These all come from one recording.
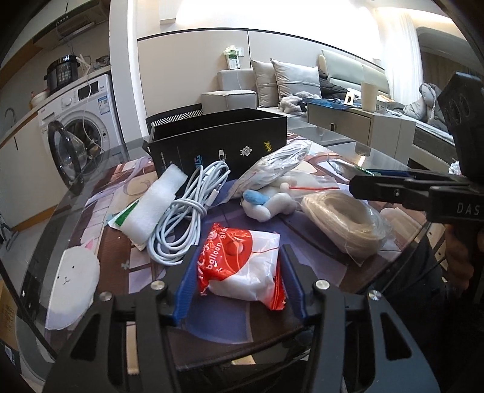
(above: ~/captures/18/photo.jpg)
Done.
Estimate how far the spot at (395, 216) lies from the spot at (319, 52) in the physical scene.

236.8 centimetres

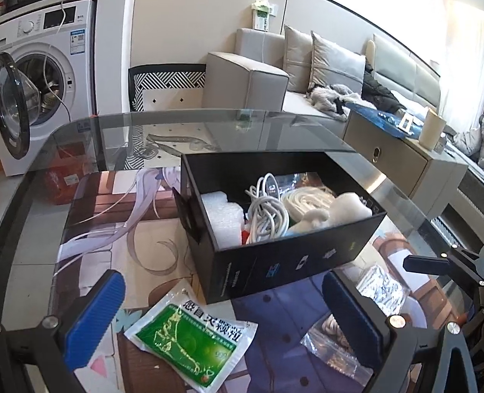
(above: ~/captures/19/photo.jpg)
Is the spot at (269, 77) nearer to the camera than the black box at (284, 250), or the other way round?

The black box at (284, 250)

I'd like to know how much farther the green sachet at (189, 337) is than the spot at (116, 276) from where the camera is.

4.8 centimetres

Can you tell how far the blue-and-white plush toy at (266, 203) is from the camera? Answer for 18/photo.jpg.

15.8 centimetres

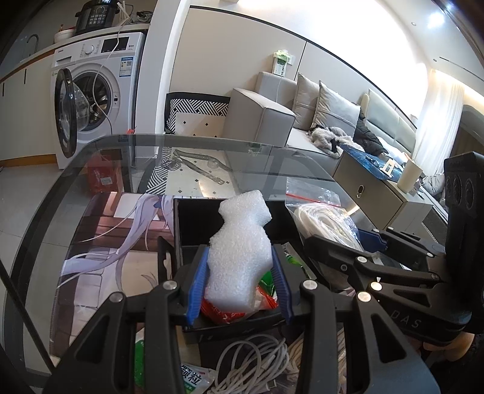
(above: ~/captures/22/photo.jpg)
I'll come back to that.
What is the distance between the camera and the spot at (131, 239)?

19.7 centimetres

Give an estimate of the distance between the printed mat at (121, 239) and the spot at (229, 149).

39.1 centimetres

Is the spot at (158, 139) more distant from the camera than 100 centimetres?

No

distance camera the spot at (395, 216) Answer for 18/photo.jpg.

15.5 centimetres

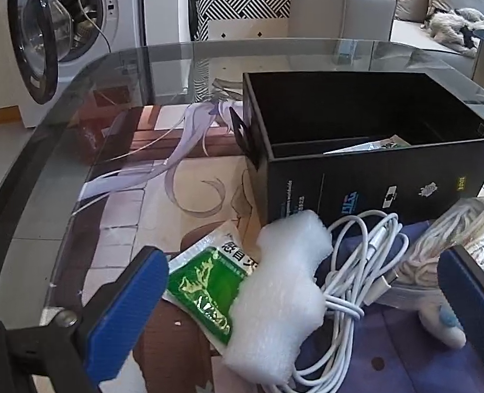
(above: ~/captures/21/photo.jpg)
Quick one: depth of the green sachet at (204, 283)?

18.1 centimetres

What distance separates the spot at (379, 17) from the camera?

80.9 centimetres

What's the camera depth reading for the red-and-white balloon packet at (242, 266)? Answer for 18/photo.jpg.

10.9 centimetres

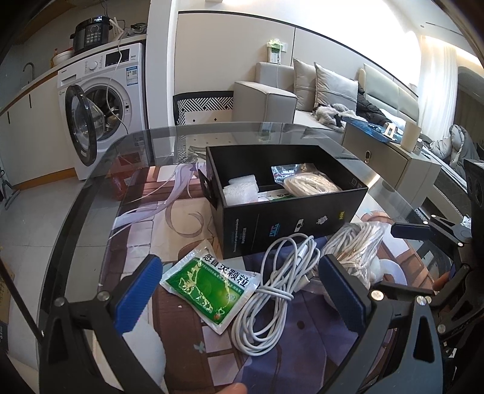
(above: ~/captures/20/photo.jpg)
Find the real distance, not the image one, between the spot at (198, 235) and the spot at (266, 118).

86.4 centimetres

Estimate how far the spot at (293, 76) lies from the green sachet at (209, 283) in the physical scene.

169.9 centimetres

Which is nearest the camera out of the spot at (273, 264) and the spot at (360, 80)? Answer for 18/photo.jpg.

The spot at (273, 264)

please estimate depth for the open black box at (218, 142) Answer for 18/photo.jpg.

20.6 centimetres

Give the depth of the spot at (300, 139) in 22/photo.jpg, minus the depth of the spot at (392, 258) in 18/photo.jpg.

98.1 centimetres

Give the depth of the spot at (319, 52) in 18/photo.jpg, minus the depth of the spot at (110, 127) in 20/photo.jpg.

65.8 centimetres

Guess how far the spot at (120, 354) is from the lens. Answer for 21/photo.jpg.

7.8 centimetres

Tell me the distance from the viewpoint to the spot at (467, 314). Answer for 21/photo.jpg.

7.5 centimetres

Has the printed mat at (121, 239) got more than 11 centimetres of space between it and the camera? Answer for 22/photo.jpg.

Yes

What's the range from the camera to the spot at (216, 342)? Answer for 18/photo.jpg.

8.7 centimetres

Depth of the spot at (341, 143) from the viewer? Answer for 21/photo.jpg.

28.4 centimetres

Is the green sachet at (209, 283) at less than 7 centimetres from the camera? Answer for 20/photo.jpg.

No

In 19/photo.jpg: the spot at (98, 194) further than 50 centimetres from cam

No

